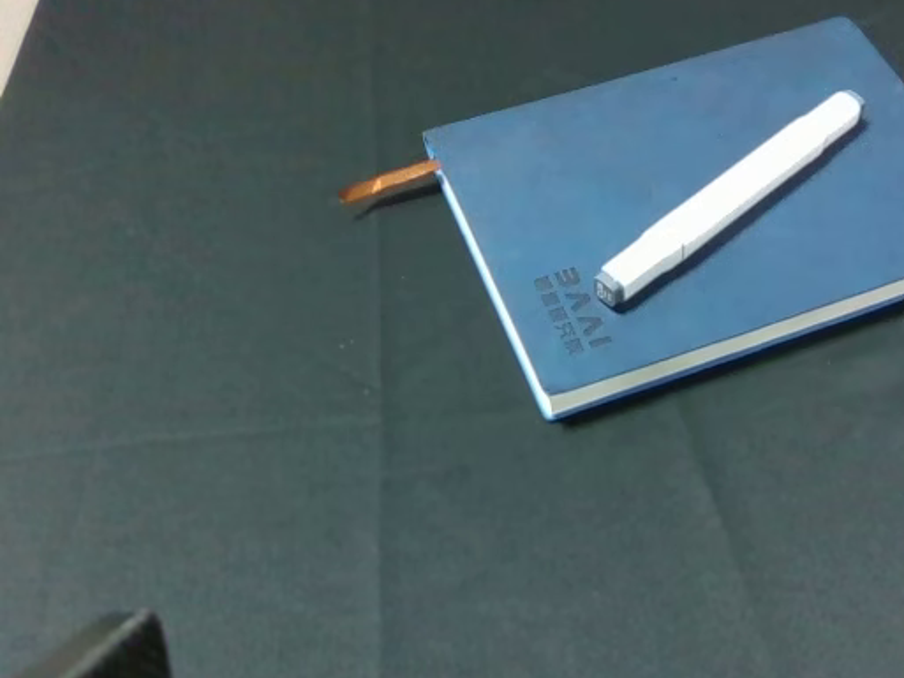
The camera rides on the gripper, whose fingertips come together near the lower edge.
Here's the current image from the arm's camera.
Along the direction of approach, how far does the white pen at <663, 247> lie ahead of the tips (cm)? No need to be exact. Leave out the unit.

30

Side offset from my fingertips to the white pen at <663, 247> (cm)? No need to be exact. Leave out the unit. Use signs: + is right.

3

From the wrist camera view, how far is the blue notebook at <554, 182> from the fingertips (cm)? No need to be exact. Leave out the unit.

34

